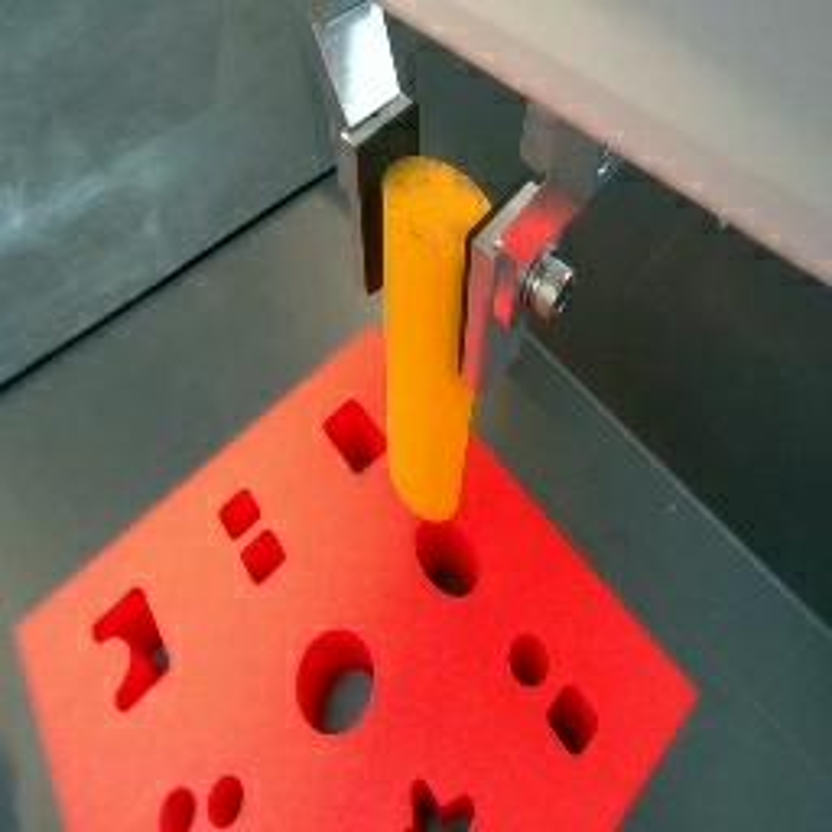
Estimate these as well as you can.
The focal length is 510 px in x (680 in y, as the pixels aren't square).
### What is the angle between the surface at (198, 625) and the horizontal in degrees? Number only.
1

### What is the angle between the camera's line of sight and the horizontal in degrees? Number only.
54

